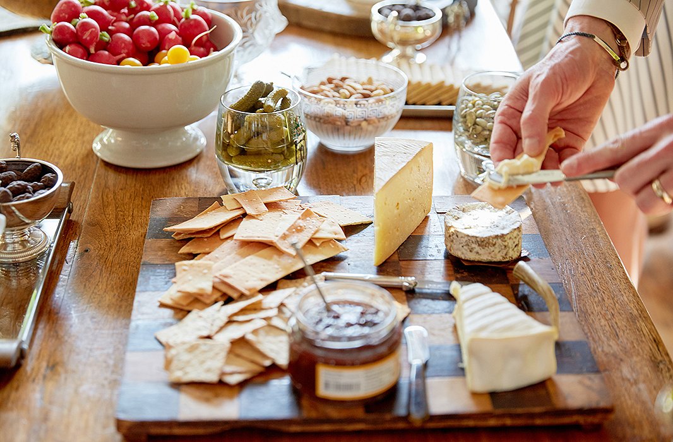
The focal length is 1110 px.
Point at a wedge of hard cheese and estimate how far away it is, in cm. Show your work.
Pixel: (399, 192)
Endpoints: (382, 261), (408, 139)
Span in the image = √((408 - 382)² + (261 - 139)²) = 125 px
Actual span ≈ 11.5 cm
Depth = focal length · actual span / span in the image = 1110 · 11.5 / 125 = 102.1 cm
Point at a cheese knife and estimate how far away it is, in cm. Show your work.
Pixel: (390, 281)
Endpoints: (322, 274), (448, 286)
Span in the image = √((448 - 322)² + (286 - 274)²) = 127 px
Actual span ≈ 10.8 cm
Depth = focal length · actual span / span in the image = 1110 · 10.8 / 127 = 94.4 cm
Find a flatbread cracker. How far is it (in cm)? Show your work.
Pixel: (274, 265)
Endpoints: (220, 278), (343, 245)
Span in the image = √((343 - 220)² + (278 - 245)²) = 127 px
Actual span ≈ 10.9 cm
Depth = focal length · actual span / span in the image = 1110 · 10.9 / 127 = 95.3 cm
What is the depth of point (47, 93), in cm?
134.0
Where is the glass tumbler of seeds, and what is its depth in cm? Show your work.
Pixel: (478, 120)
Endpoints: (467, 178), (487, 72)
Span in the image = √((487 - 467)² + (178 - 72)²) = 108 px
Actual span ≈ 11.1 cm
Depth = focal length · actual span / span in the image = 1110 · 11.1 / 108 = 114.1 cm
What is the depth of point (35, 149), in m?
1.203
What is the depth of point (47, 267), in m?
0.969
